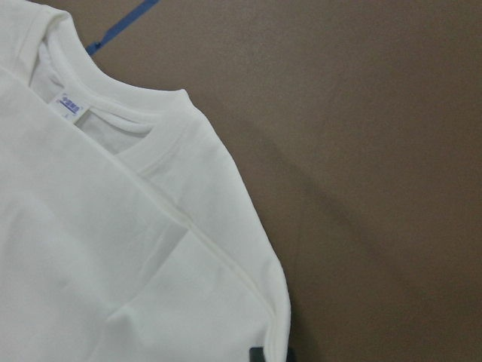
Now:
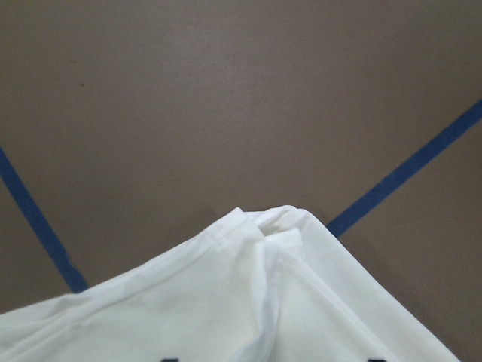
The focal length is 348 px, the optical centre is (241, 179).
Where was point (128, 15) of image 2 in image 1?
out of view
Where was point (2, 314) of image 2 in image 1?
out of view
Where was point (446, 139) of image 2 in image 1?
out of view
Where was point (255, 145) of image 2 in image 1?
out of view
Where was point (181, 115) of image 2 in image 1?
out of view
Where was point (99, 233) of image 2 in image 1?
out of view
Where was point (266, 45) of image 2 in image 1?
out of view
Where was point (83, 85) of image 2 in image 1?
out of view
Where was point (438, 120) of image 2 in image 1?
out of view
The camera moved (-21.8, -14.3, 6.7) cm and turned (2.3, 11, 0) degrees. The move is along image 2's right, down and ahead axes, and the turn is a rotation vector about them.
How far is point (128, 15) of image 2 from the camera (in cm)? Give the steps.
In image 1: out of view, so can't triangulate
Depth by eye ≈ 26.4 cm
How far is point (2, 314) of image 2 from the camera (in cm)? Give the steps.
In image 1: out of view, so can't triangulate
Depth by eye ≈ 20.9 cm
